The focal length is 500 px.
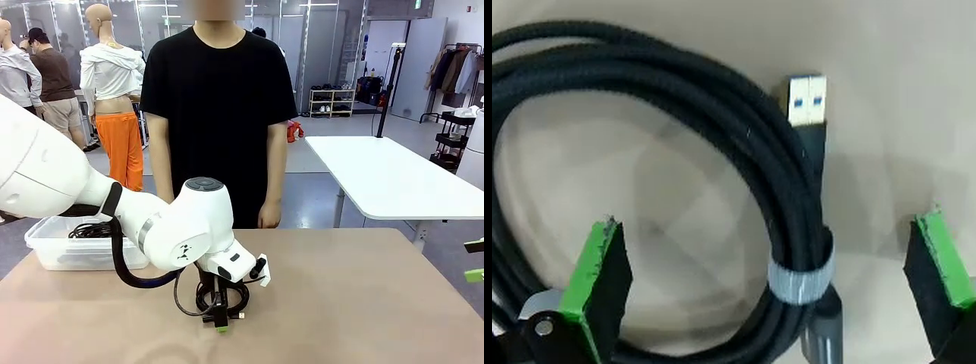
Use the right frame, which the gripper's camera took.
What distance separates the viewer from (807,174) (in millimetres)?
122

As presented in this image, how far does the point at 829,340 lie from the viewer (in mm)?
148

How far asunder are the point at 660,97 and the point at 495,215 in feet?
0.266

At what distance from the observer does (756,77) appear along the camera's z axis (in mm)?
129

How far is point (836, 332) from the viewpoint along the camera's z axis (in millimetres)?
147

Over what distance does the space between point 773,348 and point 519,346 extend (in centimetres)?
7.6

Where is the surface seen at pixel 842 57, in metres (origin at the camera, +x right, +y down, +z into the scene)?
(0.028, -0.032, 0.124)

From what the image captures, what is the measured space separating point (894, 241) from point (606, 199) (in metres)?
0.090

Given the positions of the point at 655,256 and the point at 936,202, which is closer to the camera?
the point at 936,202

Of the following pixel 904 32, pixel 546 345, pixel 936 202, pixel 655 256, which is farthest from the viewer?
pixel 655 256

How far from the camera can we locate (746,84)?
0.113 m

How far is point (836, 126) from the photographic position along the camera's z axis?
0.436ft

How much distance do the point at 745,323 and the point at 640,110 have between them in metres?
0.073

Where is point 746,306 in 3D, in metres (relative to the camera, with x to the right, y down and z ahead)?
(0.004, 0.042, 0.167)

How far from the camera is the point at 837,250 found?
5.98 inches

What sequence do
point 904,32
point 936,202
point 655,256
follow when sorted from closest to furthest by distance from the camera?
1. point 904,32
2. point 936,202
3. point 655,256

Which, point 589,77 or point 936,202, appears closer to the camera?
point 589,77

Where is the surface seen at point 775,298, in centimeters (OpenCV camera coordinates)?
(1.1, 3.2, 13.7)

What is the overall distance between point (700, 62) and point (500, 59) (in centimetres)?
6.6

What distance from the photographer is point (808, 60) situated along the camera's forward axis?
0.411 ft

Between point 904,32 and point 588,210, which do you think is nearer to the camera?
point 904,32

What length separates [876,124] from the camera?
13.1cm

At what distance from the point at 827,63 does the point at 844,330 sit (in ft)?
0.308
